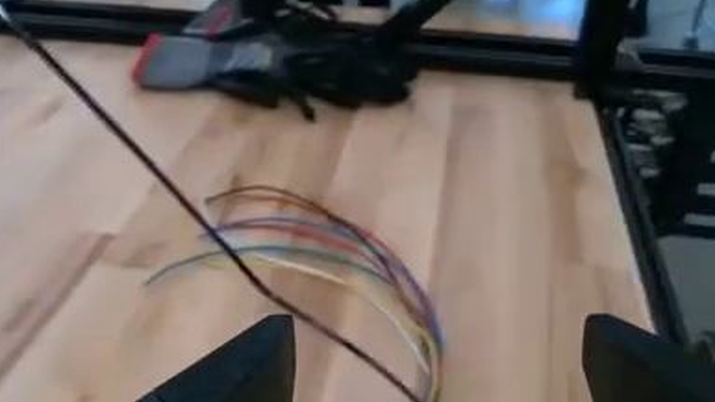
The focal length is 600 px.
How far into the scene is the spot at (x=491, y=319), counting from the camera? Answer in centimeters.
I'd estimate 36.5 centimeters.

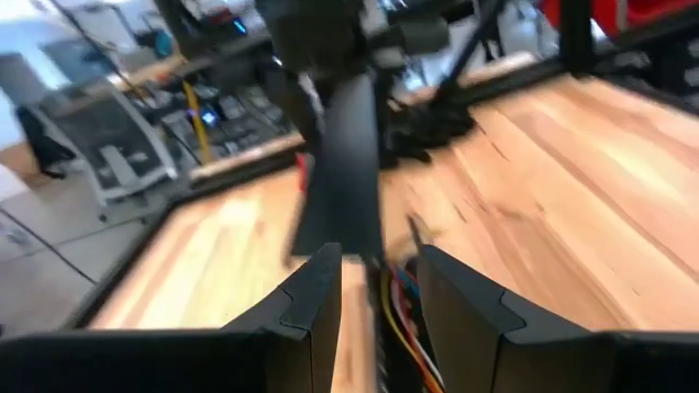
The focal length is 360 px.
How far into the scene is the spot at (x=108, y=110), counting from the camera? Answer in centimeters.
I'd estimate 207.7 centimeters.

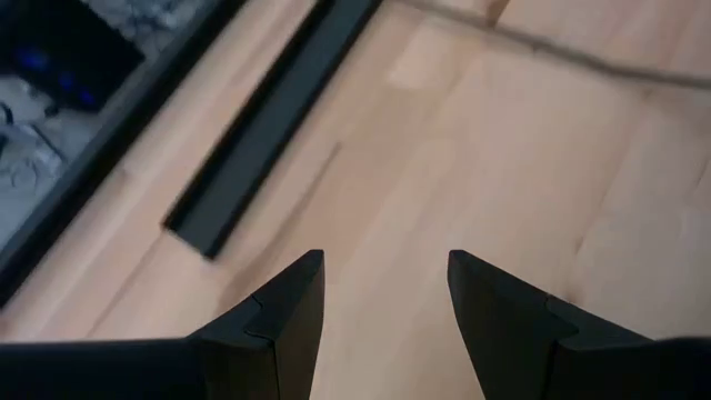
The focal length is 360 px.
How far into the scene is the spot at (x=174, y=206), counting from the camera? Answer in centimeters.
I'd estimate 24.6 centimeters.

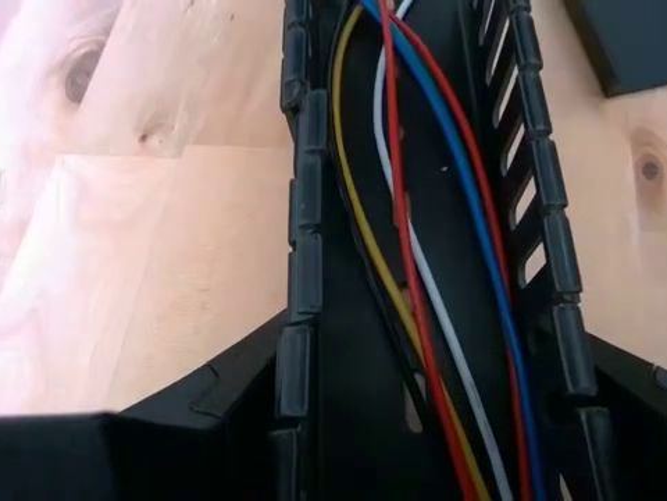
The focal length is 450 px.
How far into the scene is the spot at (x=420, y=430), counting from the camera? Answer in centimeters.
I'd estimate 9.3 centimeters.

